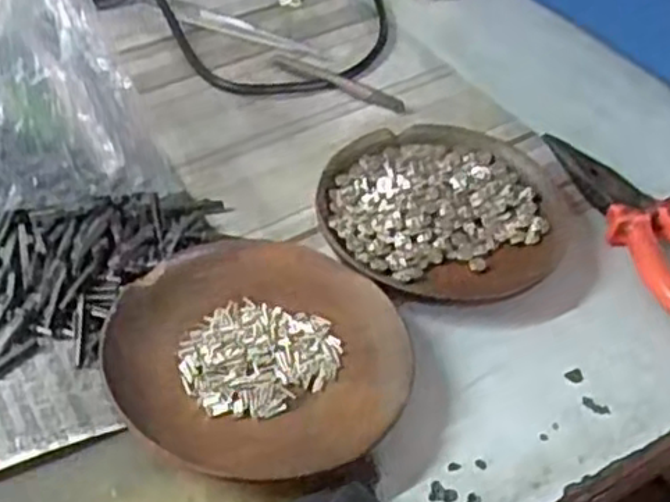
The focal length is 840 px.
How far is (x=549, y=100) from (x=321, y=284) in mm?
211

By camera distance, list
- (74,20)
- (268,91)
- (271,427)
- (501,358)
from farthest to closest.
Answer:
(268,91), (74,20), (501,358), (271,427)

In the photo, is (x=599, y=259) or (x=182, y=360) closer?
(x=182, y=360)

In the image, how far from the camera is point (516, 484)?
0.999 feet

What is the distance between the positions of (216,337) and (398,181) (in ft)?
0.400

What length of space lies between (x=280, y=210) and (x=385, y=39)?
0.164 m

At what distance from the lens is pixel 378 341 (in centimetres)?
33.2

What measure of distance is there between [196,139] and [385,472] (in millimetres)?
212

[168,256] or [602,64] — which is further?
[602,64]

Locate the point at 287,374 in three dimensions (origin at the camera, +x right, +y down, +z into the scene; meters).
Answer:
(-0.019, 0.048, 0.323)

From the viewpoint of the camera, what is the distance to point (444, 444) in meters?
0.316

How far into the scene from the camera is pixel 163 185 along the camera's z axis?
40.4cm

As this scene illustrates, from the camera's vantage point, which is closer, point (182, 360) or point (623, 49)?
point (182, 360)

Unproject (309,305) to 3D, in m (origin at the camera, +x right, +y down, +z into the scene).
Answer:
(-0.011, 0.023, 0.348)

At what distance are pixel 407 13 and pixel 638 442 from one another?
316 mm

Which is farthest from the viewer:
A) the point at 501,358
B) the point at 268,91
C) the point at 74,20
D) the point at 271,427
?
the point at 268,91

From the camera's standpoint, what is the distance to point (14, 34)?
0.361 meters

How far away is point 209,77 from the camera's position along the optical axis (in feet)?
1.572

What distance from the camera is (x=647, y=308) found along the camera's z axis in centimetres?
36.9

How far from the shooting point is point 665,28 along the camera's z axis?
1.616 feet

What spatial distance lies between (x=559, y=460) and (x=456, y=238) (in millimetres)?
114

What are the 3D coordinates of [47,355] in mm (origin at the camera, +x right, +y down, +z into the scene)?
(-113, 41, 329)

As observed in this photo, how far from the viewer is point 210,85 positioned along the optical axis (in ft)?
1.557
